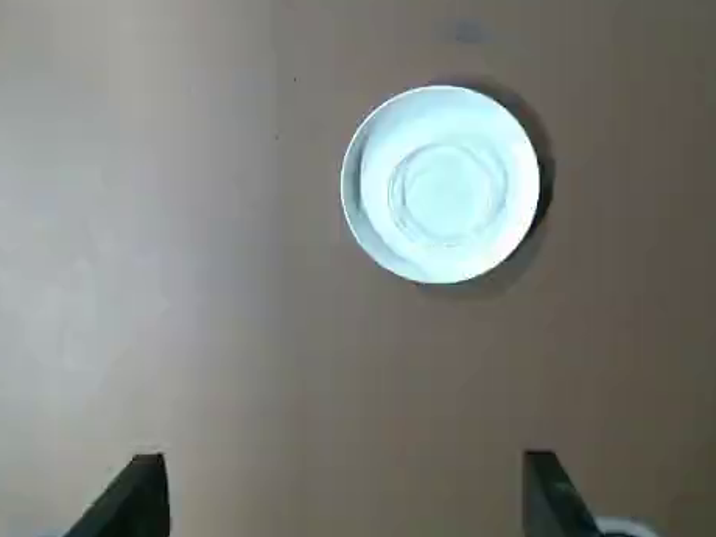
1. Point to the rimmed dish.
(x=441, y=184)
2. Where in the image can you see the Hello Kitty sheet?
not in this picture
